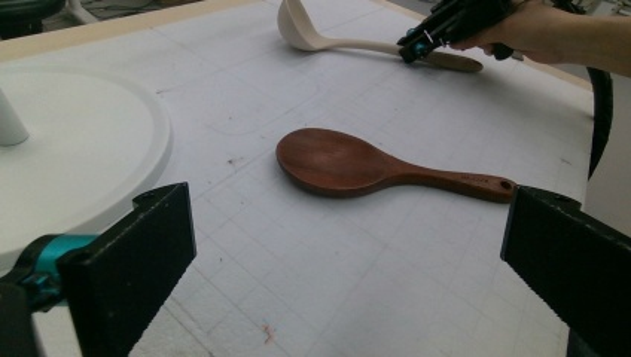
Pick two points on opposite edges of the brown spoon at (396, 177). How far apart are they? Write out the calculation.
Physical span ≈ 19.9 cm
Edges: (277, 151), (504, 202)
Span in the image = √((504 - 277)² + (202 - 151)²) = 233 px
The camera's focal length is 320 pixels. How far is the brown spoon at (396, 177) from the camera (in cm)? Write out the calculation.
Depth = focal length · physical span / span in the image = 320 · 19.9 / 233 = 27.3 cm
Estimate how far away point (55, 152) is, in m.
0.23
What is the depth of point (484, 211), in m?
0.27
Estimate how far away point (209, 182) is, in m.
0.24
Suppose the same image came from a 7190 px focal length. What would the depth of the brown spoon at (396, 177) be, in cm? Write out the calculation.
Depth = focal length · physical span / span in the image = 7190 · 19.9 / 233 = 614.1 cm
